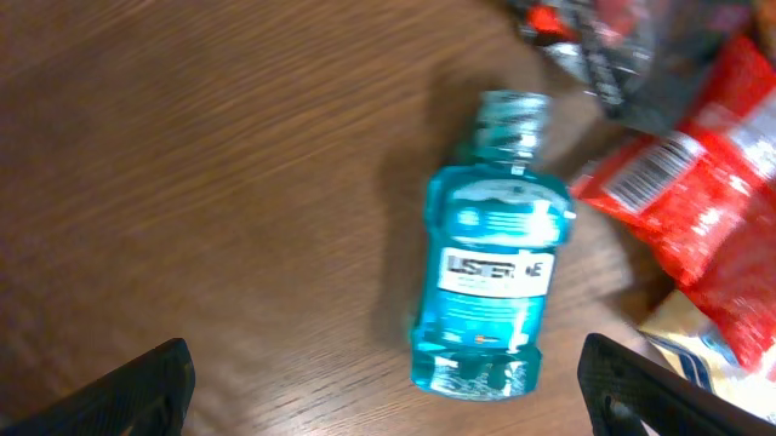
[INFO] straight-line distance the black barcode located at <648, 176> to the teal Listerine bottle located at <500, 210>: 3 in.
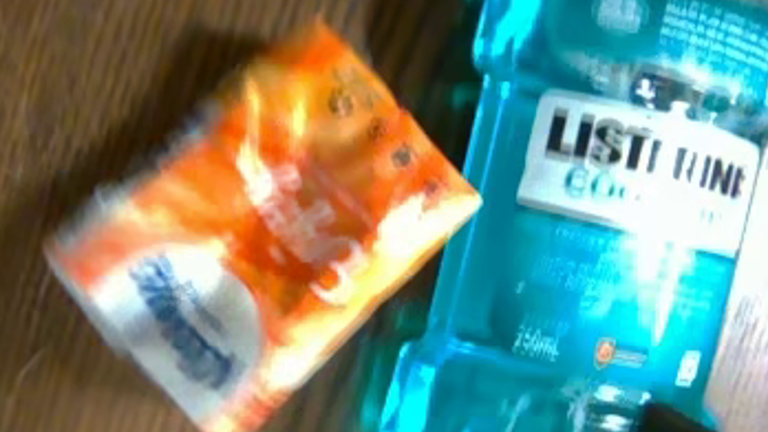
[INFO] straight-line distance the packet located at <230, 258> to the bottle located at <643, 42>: 4 in.
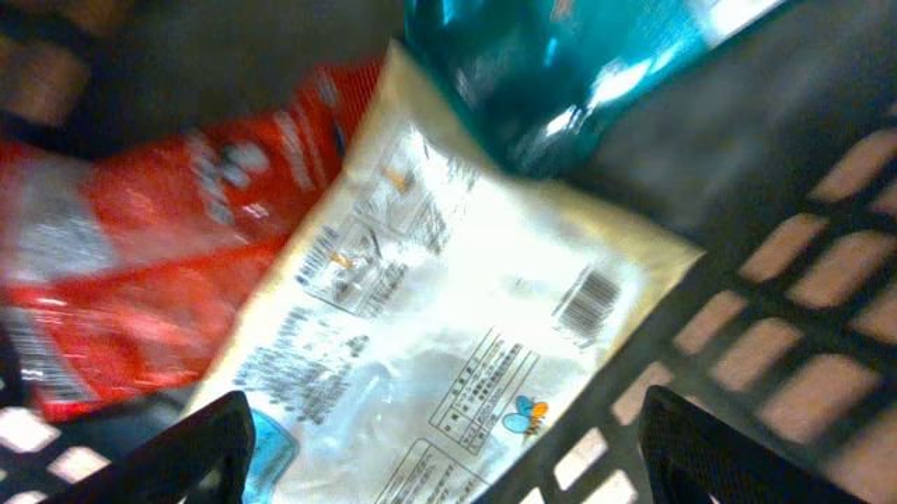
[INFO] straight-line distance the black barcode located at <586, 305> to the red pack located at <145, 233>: 6 in.
